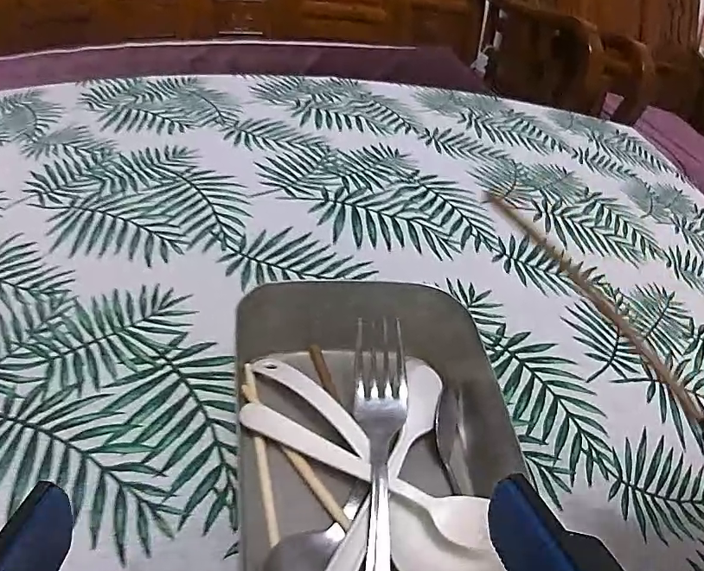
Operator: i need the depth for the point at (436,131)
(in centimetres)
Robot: The camera is 58.5 centimetres from the point at (436,131).
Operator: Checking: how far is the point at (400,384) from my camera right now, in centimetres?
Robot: Close to 27.1 centimetres.
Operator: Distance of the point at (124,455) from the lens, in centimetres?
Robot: Approximately 23.7 centimetres.
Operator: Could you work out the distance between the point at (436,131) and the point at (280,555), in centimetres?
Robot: Close to 49.6 centimetres.
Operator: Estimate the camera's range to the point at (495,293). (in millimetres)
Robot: Approximately 381 millimetres.
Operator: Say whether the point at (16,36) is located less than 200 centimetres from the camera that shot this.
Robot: Yes
